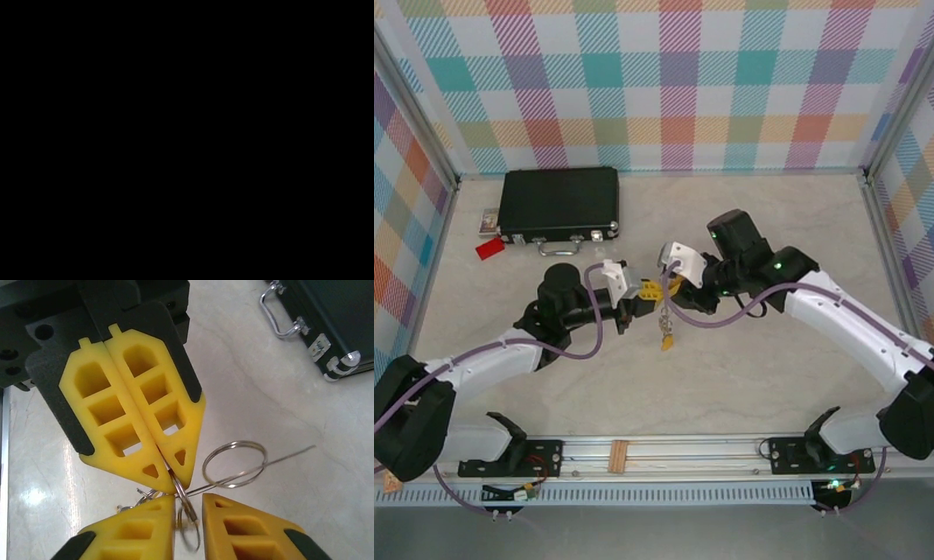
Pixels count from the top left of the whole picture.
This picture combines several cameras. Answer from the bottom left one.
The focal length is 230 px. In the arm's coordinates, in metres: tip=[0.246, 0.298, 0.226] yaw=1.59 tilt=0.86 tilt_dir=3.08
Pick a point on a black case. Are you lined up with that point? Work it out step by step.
Black case: at (327, 315)
Where the gripper would land if lowered straight down: (172, 513)
Gap right in the image ≈ 0.223 m
Gap up in the image ≈ 0.272 m
Image right, in the arm's axes = (cos(yaw), sin(yaw)) = (cos(1.59), sin(1.59)) = (-0.019, 1.000)
Image up, in the arm's axes = (-sin(yaw), cos(yaw)) = (-1.000, -0.019)
Move = gap right × image right + gap up × image up = 0.223 × (-0.019, 1.000) + 0.272 × (-1.000, -0.019) = (-0.276, 0.218) m
Target = tip + move = (0.246, 0.298) + (-0.276, 0.218) = (-0.030, 0.516) m
Distance to move = √((-0.276)² + 0.218²) = 0.352 m
Lined up (within 0.02 m)? 0.352 ≥ 0.02, so no
